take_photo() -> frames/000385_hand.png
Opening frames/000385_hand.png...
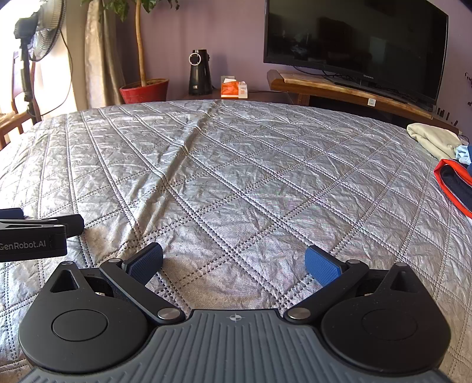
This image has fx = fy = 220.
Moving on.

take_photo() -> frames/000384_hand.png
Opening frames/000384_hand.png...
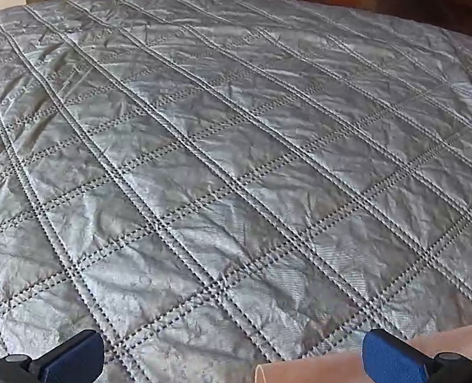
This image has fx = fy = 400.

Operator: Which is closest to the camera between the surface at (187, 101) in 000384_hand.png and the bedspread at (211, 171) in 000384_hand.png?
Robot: The bedspread at (211, 171) in 000384_hand.png is in front.
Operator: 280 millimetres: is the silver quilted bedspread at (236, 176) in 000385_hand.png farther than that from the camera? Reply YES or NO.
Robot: NO
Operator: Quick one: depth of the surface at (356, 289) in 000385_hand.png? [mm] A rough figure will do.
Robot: Close to 70 millimetres.
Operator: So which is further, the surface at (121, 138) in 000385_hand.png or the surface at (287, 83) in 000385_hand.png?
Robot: Looks like the surface at (287, 83) in 000385_hand.png.
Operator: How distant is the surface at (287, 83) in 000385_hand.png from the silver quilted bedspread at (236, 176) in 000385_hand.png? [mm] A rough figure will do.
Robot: Looks like 720 millimetres.
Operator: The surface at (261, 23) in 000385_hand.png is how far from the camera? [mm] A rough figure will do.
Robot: 938 millimetres, roughly.
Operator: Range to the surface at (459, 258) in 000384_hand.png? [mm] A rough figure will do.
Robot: Maybe 155 millimetres.
